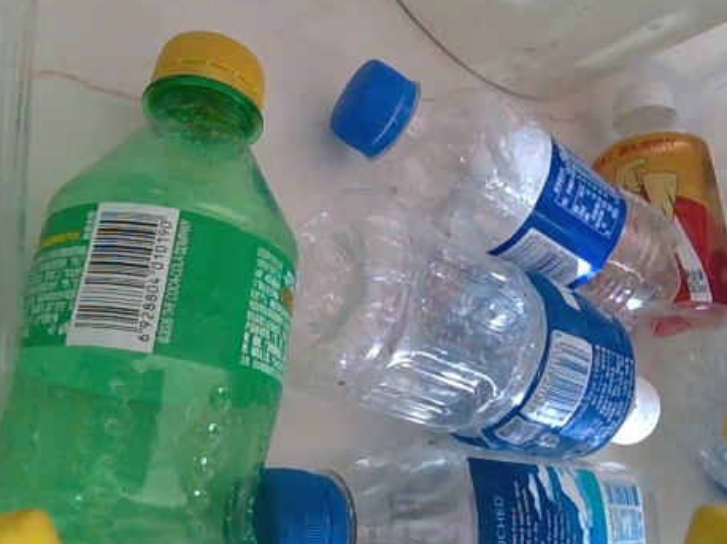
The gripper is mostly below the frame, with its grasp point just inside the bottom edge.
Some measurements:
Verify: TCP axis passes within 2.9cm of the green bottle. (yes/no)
no

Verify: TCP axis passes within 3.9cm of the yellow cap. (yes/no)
no

